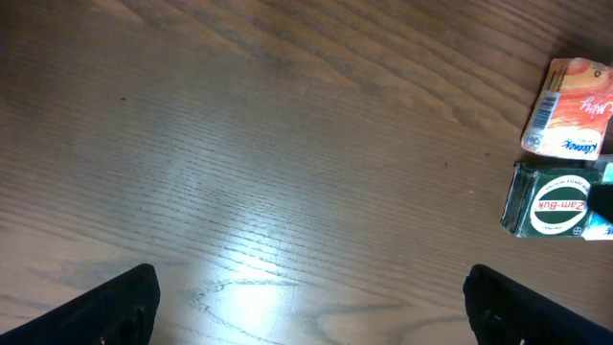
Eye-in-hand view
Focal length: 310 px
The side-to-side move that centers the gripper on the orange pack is 20.0 centimeters to the right.
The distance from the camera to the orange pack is 24.0 centimeters.
